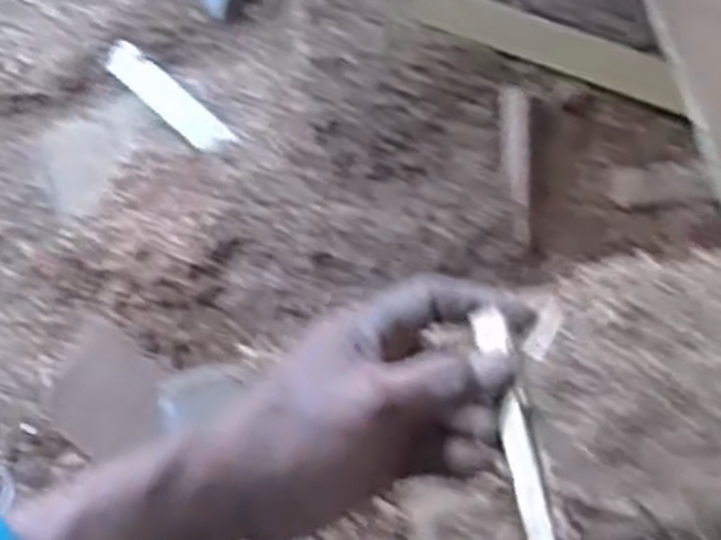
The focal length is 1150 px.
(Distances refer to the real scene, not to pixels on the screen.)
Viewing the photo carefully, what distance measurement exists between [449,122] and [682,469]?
2.061ft

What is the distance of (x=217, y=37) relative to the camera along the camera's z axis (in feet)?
4.872

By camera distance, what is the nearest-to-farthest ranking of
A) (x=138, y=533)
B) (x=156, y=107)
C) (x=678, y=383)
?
(x=138, y=533) → (x=678, y=383) → (x=156, y=107)

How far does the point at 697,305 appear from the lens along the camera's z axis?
2.475 ft

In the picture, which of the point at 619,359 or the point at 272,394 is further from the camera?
the point at 619,359

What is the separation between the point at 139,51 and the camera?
1.504 metres

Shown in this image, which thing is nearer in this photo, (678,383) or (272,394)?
(272,394)

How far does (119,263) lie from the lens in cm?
138.9

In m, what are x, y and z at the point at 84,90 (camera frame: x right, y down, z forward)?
(-0.361, -0.235, 1.512)

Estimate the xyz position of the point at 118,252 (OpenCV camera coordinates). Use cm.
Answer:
(-29.4, -2.1, 139.4)

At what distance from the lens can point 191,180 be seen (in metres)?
1.419

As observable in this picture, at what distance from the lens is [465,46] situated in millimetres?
1224

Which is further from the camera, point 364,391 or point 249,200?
point 249,200

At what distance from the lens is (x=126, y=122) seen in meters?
1.480

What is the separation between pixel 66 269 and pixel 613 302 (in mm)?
883

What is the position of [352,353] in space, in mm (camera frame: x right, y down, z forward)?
(-4, 34, 474)

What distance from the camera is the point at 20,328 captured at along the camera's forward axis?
1.429m

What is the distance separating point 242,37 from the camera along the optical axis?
4.853 feet

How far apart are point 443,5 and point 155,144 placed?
44.9 cm

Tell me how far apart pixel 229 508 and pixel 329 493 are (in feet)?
0.144

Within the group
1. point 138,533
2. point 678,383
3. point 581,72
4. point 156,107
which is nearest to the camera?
point 138,533

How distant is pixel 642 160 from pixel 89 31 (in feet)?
2.419

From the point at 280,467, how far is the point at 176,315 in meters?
0.959
